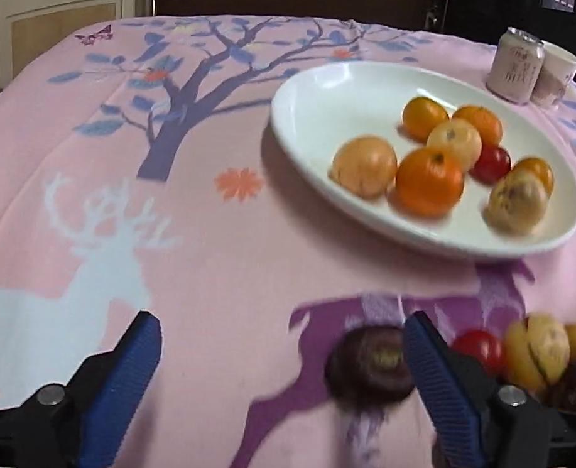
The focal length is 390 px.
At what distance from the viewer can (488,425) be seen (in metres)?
0.067

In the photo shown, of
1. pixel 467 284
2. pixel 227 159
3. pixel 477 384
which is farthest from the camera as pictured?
pixel 227 159

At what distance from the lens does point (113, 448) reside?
0.075 meters

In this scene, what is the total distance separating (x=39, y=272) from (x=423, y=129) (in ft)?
0.963

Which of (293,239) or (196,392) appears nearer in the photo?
(196,392)

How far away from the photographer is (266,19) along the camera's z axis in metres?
0.528

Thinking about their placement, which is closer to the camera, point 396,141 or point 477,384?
point 477,384

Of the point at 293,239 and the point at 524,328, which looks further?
the point at 293,239

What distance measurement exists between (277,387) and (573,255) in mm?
241

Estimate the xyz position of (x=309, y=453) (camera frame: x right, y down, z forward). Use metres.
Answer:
(0.010, 0.094, 0.146)

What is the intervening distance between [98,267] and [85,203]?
0.186 ft

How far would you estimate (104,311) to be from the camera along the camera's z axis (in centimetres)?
18.0

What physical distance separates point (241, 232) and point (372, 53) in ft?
1.179

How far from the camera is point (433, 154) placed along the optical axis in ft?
0.722

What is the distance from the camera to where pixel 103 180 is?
0.248 meters

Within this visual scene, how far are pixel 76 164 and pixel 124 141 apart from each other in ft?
0.154

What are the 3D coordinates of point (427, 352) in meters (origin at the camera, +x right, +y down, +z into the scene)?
(0.038, 0.032, 0.098)

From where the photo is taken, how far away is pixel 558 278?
22.1 cm

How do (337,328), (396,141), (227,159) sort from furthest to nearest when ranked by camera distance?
(396,141), (227,159), (337,328)

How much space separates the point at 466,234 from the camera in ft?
0.769

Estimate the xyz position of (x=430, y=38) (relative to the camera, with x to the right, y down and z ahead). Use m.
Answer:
(0.238, -0.321, 0.550)

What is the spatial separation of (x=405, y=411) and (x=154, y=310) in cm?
13.3

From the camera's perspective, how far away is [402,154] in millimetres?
292
